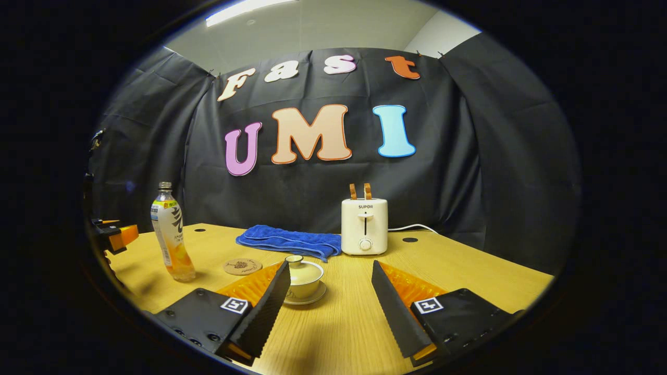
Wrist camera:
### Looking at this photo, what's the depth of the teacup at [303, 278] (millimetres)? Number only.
201

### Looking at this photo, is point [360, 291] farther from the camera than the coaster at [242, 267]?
No

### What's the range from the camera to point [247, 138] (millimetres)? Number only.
812

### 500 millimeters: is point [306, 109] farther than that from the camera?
Yes

